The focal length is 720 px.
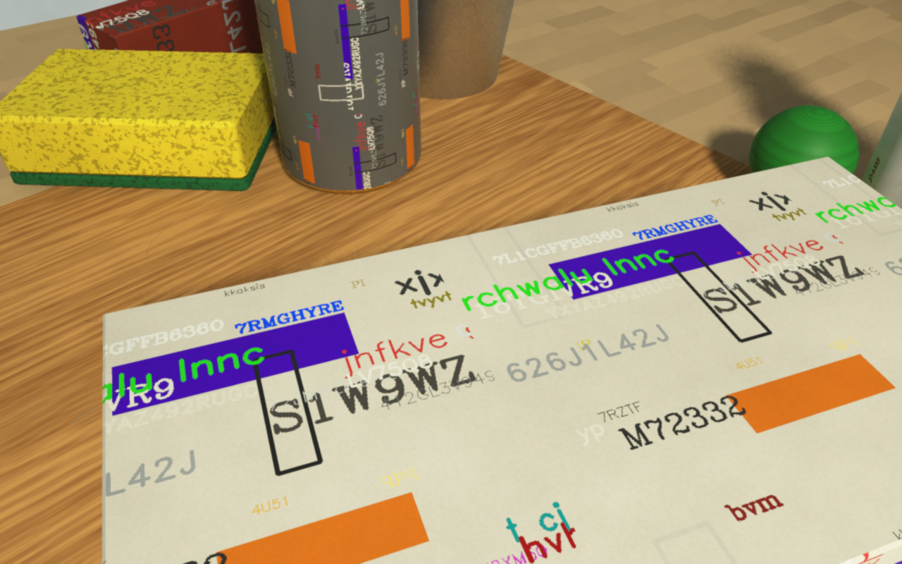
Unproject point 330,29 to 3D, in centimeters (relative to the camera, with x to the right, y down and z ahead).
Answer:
(-4.5, -9.5, 27.3)

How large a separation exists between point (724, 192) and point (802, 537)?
113 millimetres

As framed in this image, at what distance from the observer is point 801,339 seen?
0.171m

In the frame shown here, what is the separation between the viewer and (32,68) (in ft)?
1.389

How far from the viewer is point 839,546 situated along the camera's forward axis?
13.2 cm

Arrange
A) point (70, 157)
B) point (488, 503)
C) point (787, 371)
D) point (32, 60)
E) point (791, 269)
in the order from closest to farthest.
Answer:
point (488, 503) → point (787, 371) → point (791, 269) → point (70, 157) → point (32, 60)

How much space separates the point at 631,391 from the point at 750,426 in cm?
2.5

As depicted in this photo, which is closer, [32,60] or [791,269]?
[791,269]

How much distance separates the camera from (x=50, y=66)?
1.133 feet

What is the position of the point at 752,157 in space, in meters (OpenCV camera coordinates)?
(0.131, -0.054, 0.314)

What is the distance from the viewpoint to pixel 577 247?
0.646 feet

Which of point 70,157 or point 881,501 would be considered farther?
point 70,157

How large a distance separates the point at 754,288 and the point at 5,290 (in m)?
0.266

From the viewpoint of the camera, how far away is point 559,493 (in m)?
0.140

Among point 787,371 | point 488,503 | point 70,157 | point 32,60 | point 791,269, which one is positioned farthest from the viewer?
point 32,60

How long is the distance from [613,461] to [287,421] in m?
0.068

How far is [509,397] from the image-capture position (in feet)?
0.517

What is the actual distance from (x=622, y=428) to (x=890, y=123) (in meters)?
0.212

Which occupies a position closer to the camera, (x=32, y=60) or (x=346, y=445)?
(x=346, y=445)

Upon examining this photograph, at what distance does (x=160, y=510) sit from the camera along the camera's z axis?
0.137 m

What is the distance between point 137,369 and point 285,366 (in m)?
0.033

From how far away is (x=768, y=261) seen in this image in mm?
193

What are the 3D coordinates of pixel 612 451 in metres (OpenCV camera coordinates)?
(0.033, 0.034, 0.147)
